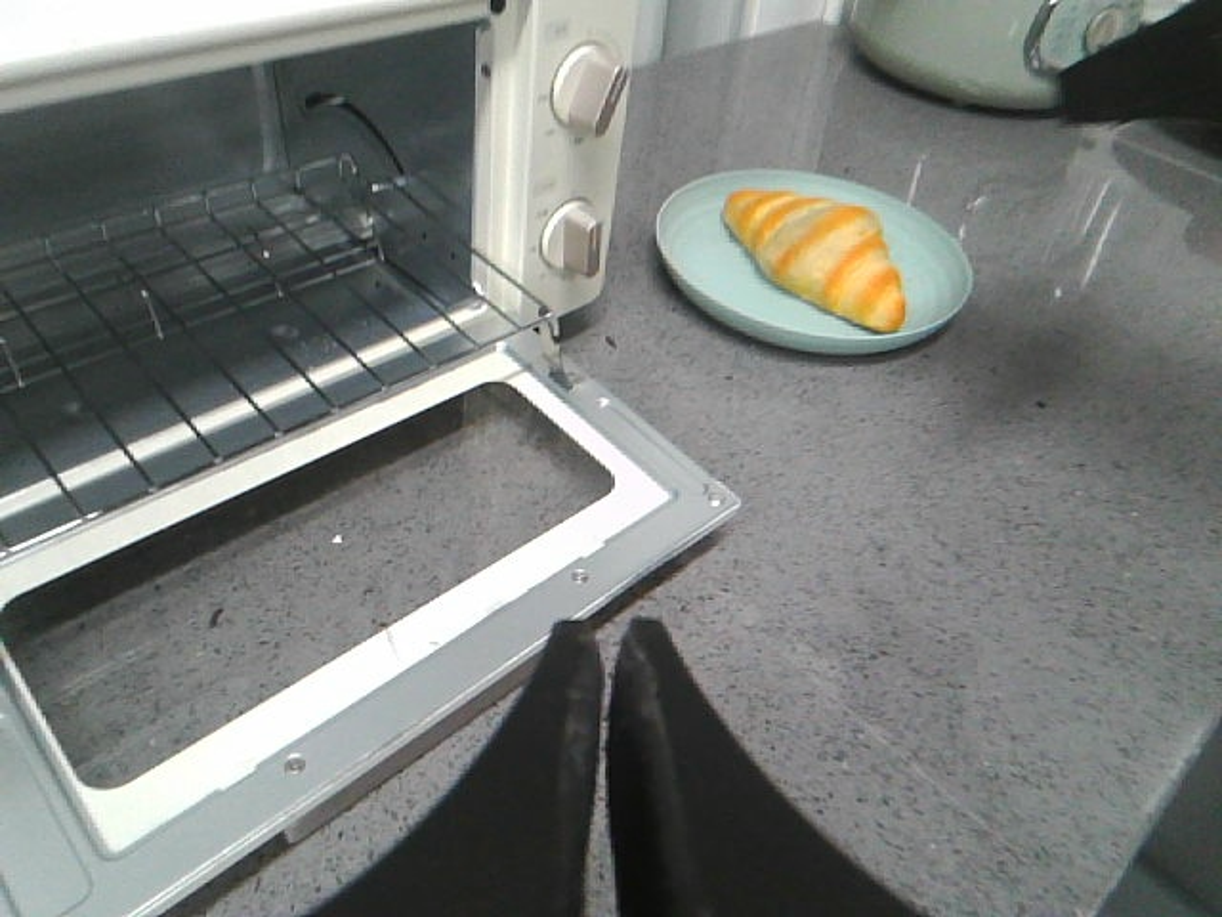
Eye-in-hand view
### So how far away from us is the pale blue-green plate located at (711, 266) in this picture? Roughly is fine.
60 cm

### Planning a pinch grasp on the bread located at (816, 247): how wide is it? Roughly is fine.
7 cm

### Need depth of the bread located at (816, 247) from the camera. Roughly is fine.
57 cm

